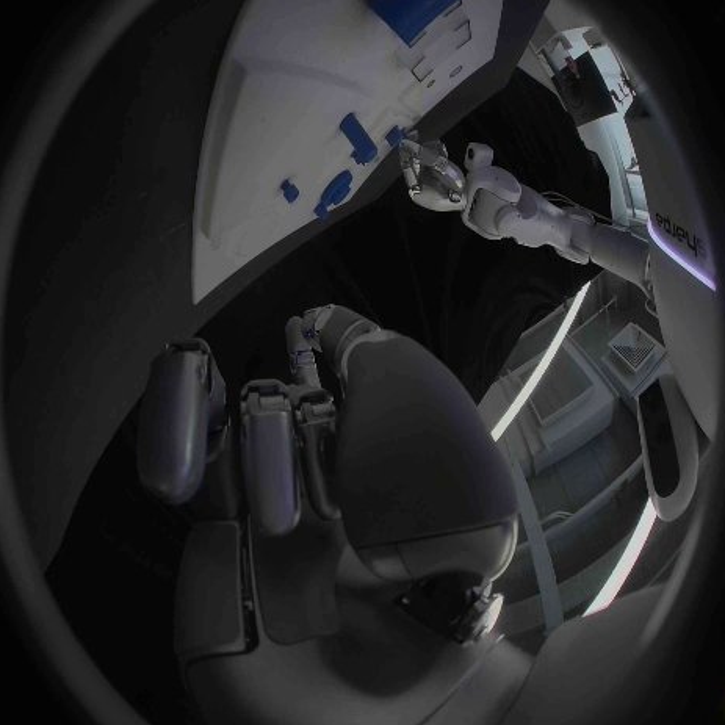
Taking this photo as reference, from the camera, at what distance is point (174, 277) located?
13.4cm

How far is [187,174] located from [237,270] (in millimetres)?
189

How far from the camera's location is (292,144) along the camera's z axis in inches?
4.49

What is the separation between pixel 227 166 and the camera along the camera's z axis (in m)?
0.08

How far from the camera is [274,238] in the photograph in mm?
273

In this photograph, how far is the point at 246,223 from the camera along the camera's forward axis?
0.17 m

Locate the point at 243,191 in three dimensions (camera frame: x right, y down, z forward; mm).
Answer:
(-80, -93, 112)

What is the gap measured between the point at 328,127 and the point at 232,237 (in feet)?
0.39

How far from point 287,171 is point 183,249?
0.10 metres

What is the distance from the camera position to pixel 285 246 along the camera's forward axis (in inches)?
14.29

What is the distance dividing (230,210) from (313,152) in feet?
0.28

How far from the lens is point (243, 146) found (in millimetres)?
81

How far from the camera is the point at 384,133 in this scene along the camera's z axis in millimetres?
230

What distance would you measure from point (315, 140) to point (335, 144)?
0.148 ft

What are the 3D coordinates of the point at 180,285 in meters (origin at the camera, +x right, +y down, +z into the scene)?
(-0.172, -0.059, 0.151)

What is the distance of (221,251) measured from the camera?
169mm

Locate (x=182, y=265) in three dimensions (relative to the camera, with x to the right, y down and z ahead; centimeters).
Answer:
(-15.4, -6.7, 13.4)
